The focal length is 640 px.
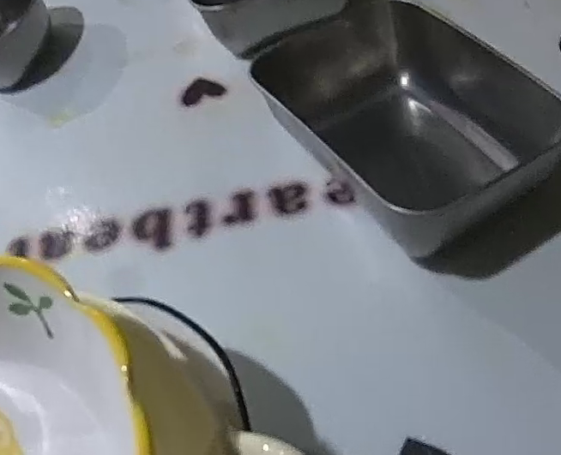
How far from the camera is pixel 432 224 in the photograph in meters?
0.241

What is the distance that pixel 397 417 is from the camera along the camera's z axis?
0.732 feet

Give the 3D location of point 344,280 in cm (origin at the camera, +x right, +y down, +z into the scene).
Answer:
(2.7, 2.1, 26.5)

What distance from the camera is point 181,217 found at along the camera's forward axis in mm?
302

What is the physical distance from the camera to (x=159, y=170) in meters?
0.326

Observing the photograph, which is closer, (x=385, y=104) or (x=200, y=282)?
(x=200, y=282)

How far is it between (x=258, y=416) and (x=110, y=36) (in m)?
0.306

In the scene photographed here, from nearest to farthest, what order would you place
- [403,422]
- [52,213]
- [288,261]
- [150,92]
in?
[403,422] < [288,261] < [52,213] < [150,92]

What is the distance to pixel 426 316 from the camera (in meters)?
0.247

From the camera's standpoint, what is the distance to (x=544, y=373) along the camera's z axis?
22.3cm

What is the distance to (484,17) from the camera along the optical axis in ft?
1.202

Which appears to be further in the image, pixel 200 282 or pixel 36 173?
pixel 36 173

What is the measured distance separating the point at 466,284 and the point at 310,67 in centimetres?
13.9

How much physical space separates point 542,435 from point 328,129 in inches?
7.29

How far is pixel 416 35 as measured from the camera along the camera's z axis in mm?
327

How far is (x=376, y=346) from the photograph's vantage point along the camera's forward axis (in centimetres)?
24.3

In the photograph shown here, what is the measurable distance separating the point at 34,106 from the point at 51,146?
2.09 inches

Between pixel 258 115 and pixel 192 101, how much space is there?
44 millimetres

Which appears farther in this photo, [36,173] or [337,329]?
[36,173]

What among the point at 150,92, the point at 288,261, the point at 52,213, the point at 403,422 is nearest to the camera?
the point at 403,422

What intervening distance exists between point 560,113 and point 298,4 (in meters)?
0.173

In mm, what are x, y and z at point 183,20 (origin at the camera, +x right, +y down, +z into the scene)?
(-60, -144, 421)

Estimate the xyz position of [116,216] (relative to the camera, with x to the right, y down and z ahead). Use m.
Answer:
(-0.081, -0.006, 0.311)
